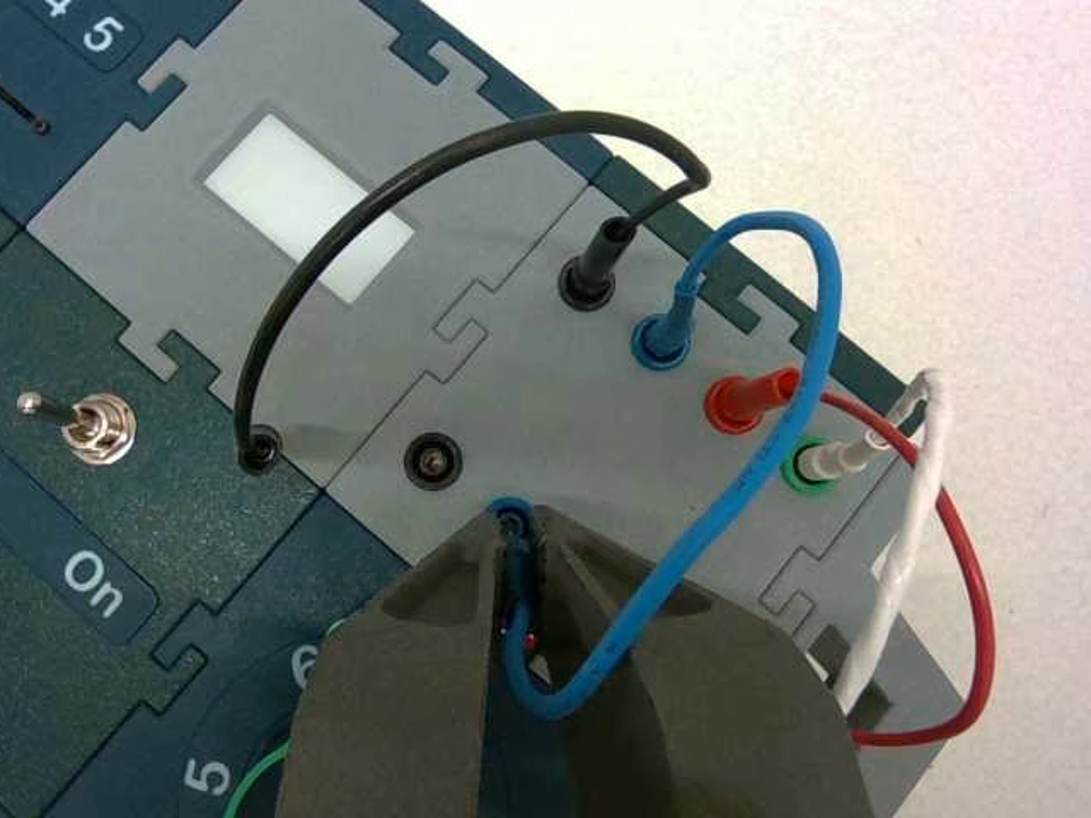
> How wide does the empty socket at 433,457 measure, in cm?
The empty socket at 433,457: about 1.3 centimeters.
